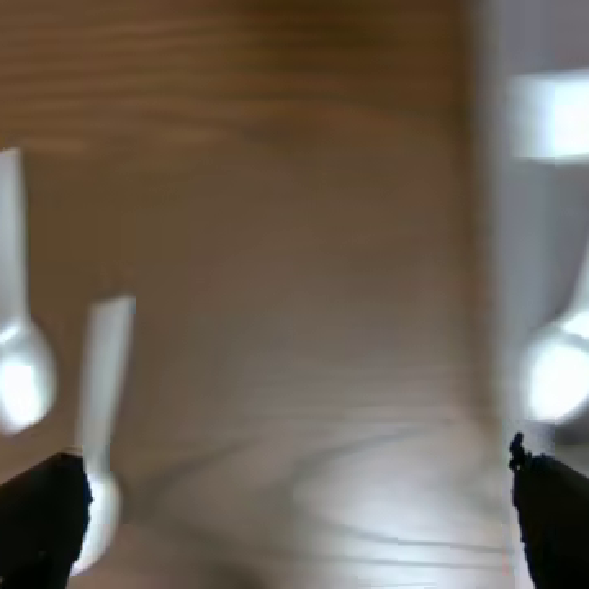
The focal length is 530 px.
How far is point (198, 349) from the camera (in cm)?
31.9
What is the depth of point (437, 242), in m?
0.304
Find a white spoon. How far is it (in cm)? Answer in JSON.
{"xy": [15, 375], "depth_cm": 32.6}
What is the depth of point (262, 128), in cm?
30.4
